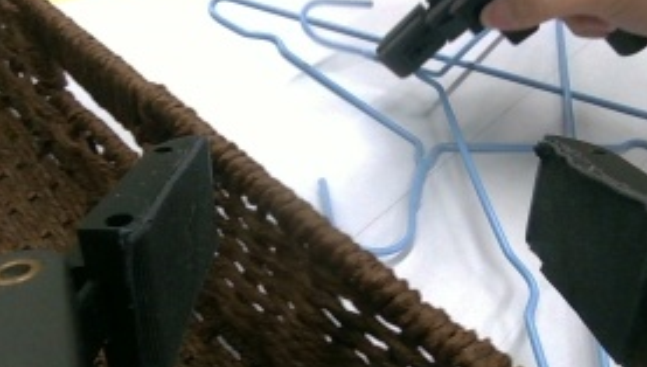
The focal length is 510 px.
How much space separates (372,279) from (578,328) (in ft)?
0.584

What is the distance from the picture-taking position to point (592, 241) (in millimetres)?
91

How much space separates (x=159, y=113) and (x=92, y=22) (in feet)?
0.871

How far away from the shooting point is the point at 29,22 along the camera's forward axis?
210 mm

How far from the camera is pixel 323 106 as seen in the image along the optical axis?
34.4 centimetres

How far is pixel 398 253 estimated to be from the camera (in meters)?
0.269

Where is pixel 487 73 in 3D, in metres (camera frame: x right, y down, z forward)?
(0.123, -0.082, 0.382)

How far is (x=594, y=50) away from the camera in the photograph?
0.415 meters

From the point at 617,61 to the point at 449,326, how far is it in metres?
0.383

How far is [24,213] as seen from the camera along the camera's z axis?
0.862 ft

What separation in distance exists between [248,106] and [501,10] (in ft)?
0.540

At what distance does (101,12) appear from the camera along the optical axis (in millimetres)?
393

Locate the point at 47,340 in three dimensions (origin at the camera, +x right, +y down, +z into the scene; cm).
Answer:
(-3.3, 1.9, 6.0)

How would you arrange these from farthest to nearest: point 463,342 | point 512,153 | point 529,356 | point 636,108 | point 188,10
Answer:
point 188,10, point 636,108, point 512,153, point 529,356, point 463,342

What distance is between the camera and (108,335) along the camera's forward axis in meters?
0.081

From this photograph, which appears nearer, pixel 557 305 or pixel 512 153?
pixel 557 305

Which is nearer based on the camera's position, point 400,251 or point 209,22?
point 400,251

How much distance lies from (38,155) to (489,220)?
25.8cm

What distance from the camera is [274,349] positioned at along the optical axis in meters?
0.183

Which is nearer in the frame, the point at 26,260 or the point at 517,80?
the point at 26,260

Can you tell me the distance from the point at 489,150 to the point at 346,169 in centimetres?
9.6

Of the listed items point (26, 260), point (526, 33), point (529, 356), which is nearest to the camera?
point (26, 260)

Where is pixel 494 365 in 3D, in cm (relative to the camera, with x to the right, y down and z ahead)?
(3.7, 3.9, 10.5)
